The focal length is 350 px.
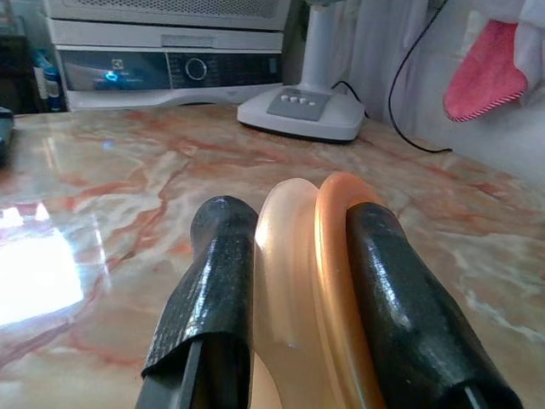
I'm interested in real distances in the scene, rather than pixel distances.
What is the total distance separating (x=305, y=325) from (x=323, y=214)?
27mm

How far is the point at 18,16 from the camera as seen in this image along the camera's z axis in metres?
0.737

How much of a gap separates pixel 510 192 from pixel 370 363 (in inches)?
22.05

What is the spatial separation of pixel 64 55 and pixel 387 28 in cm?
66.8

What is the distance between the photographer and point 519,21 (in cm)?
53.6

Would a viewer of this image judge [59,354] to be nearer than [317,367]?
No

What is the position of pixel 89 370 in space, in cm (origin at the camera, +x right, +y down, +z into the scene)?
(-11.5, 10.3, 21.4)

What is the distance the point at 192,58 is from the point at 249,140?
0.344 metres

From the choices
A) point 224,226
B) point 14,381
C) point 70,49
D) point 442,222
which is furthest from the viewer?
point 70,49

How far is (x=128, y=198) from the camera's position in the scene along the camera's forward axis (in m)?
0.392

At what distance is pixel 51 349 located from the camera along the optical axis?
22.4 cm

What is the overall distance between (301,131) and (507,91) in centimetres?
35.4

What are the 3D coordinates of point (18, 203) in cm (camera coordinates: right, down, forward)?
(-27.2, -0.1, 36.4)

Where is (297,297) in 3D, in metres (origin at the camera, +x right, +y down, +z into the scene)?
(0.005, 0.020, 0.074)

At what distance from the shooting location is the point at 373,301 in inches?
2.48

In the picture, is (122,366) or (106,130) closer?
(122,366)

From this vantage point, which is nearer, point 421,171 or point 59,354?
point 59,354

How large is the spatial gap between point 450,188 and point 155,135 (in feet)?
1.523

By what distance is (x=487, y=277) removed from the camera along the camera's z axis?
0.324m

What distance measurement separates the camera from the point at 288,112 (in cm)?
61.1

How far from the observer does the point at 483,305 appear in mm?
291

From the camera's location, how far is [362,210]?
8.8cm

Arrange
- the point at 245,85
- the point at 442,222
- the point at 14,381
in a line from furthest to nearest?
the point at 245,85
the point at 442,222
the point at 14,381
